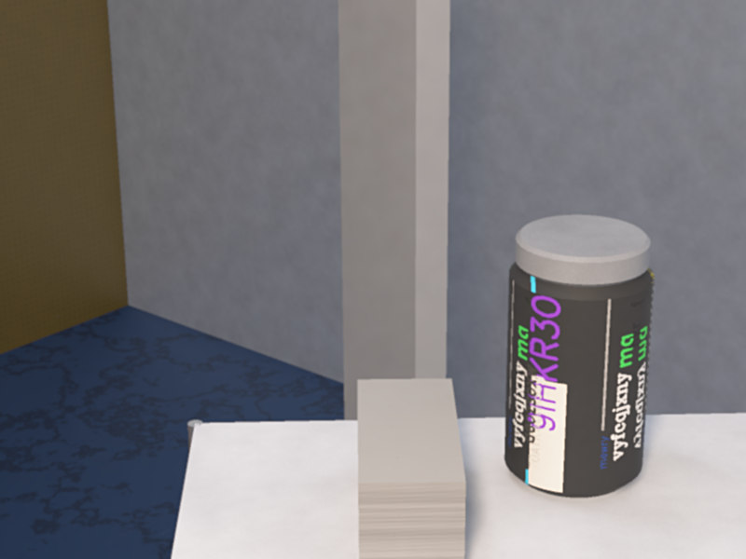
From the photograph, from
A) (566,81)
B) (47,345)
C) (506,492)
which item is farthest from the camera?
(47,345)

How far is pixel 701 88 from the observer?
325.1 centimetres

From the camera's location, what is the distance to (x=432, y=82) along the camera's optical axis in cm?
197.1

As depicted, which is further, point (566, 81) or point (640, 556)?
point (566, 81)

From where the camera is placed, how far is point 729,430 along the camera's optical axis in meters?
0.852

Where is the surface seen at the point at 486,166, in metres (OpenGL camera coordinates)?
(0.267, 0.267, -3.687)

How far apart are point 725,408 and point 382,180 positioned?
5.278ft

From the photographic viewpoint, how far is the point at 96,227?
458.5 cm

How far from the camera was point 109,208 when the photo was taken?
4.606 meters

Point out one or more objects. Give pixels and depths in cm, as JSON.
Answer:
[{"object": "jar", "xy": [578, 355], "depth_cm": 75.0}]

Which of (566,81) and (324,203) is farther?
(324,203)

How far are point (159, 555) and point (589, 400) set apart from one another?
2.765m

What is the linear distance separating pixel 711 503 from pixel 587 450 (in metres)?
0.070

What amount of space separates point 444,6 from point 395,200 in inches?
10.60

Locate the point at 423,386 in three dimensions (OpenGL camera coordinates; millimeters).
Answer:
(26, -54, -791)

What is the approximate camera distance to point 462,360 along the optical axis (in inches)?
154.12

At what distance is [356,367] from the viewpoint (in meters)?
2.259

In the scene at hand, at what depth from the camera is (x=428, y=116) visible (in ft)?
6.510
